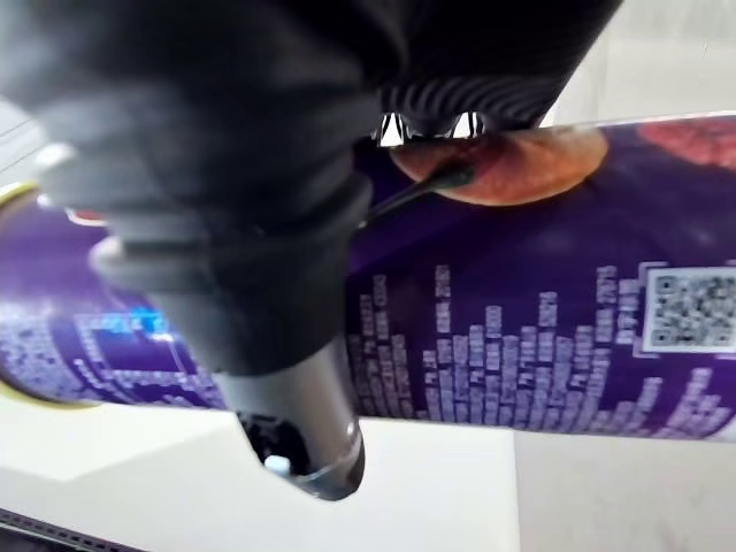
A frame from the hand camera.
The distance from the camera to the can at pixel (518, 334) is 7 cm.
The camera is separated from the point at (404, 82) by 7 cm.
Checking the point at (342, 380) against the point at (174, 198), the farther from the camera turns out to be the point at (342, 380).
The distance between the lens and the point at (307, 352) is 6 cm.
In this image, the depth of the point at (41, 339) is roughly 9 cm.
